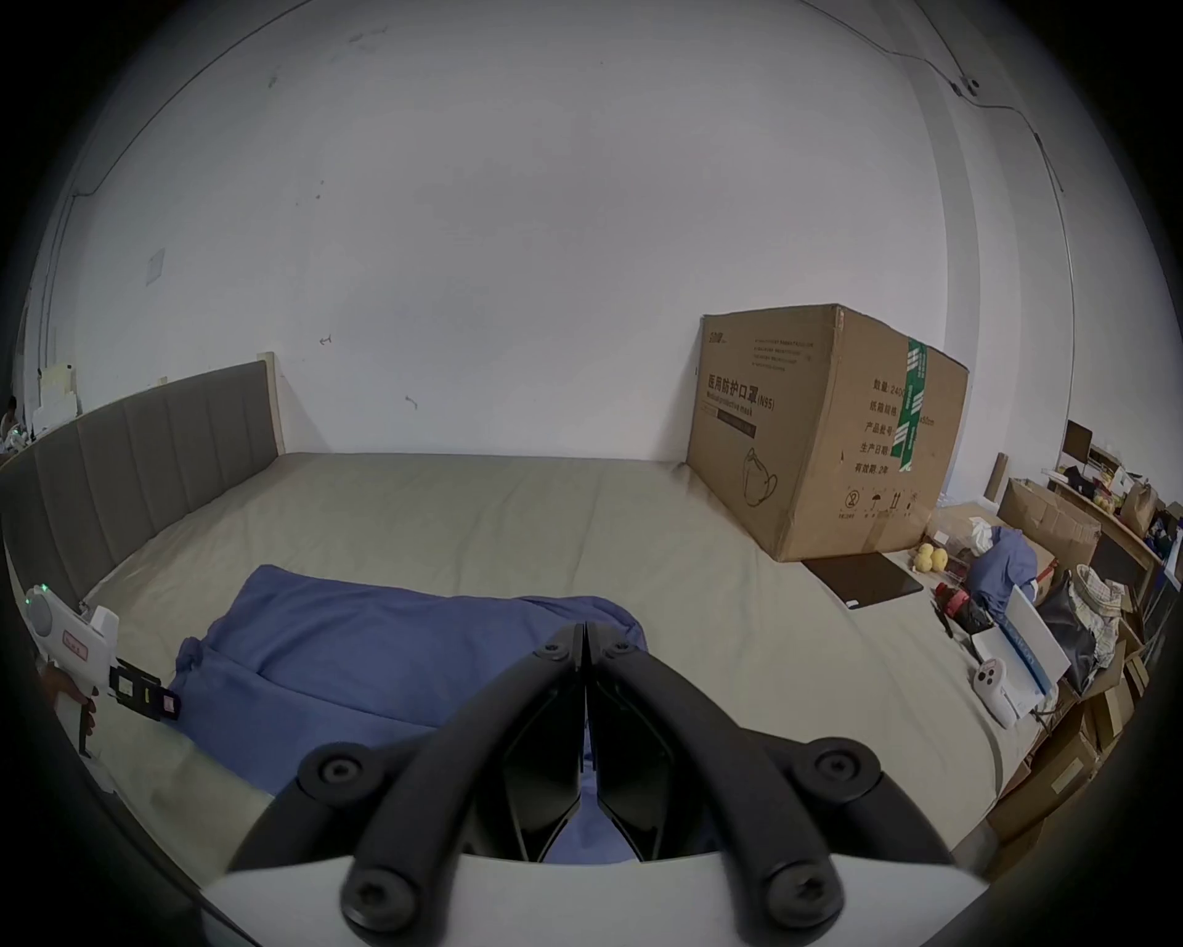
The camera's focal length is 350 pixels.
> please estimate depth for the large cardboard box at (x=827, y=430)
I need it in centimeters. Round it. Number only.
53
